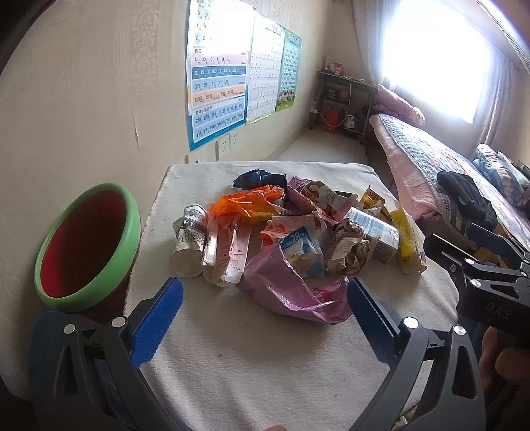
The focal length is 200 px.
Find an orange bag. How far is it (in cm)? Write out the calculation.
Position in the image: (246, 204)
Endpoints: (213, 215), (274, 201)
Apparent span = sqrt((274 - 213)**2 + (215 - 201)**2) = 63 px
Real span ~ 9.2 cm
Distance from the camera = focal length * real span / apparent span = 200 * 9.2 / 63 = 29.2 cm
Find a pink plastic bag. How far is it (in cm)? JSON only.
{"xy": [281, 288], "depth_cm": 20.6}
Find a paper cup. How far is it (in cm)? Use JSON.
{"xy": [189, 242], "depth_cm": 23.2}
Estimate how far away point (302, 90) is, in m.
1.501
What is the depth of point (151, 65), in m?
0.325
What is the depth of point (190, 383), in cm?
14.6
